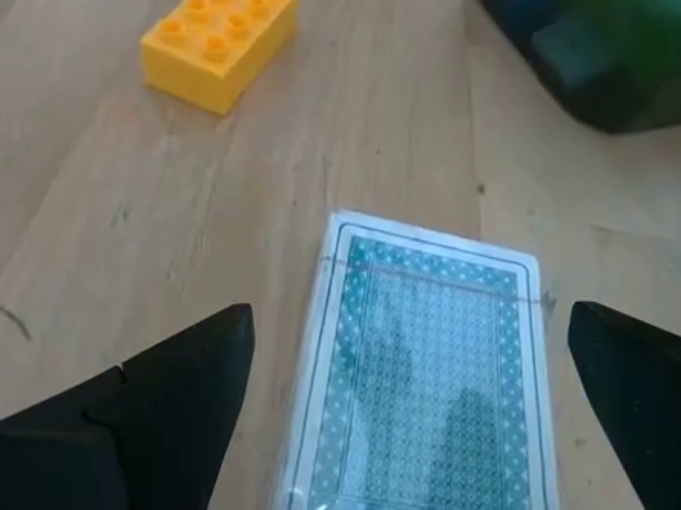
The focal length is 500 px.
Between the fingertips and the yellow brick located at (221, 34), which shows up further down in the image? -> The fingertips are further down in the image.
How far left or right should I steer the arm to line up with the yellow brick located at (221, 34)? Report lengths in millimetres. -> 61 millimetres left, roughly.
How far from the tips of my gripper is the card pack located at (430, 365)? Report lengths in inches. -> About 1.5 inches from the card pack located at (430, 365).
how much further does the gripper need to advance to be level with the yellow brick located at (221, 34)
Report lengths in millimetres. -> Around 95 millimetres forward.
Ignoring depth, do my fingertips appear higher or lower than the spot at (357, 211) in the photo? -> The fingertips are lower in the photo.
